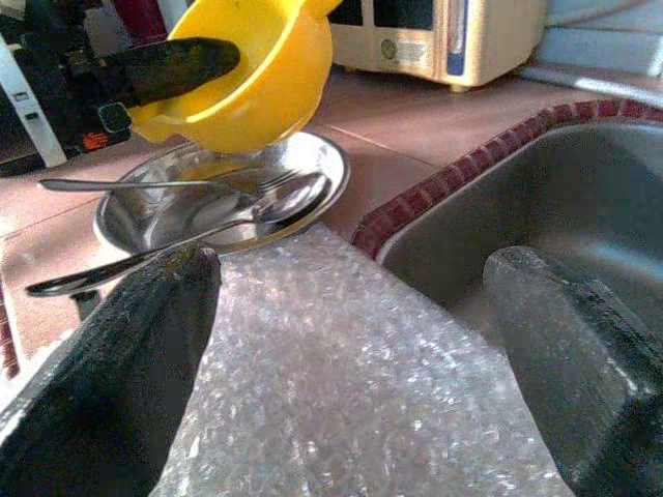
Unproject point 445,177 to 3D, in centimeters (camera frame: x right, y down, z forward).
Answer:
(8.7, -4.7, 31.5)

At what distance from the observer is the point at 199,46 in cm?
25.0

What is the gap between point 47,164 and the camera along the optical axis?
0.217m

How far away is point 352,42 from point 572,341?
1.496ft

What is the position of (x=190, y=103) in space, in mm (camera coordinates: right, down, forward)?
(-89, -86, 261)

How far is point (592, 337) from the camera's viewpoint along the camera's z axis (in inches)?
2.49

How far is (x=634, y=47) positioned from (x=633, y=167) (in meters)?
0.135

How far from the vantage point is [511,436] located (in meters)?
0.123

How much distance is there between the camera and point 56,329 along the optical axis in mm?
226

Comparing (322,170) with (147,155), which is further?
(147,155)

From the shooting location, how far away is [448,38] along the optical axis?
0.371 metres

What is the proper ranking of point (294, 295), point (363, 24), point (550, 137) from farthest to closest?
point (363, 24) → point (550, 137) → point (294, 295)

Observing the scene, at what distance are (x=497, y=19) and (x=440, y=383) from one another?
0.341 meters

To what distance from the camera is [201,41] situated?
0.250 m

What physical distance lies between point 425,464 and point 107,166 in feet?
1.300

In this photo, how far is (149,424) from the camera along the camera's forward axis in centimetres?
6.6

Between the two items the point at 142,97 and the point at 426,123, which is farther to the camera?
the point at 426,123
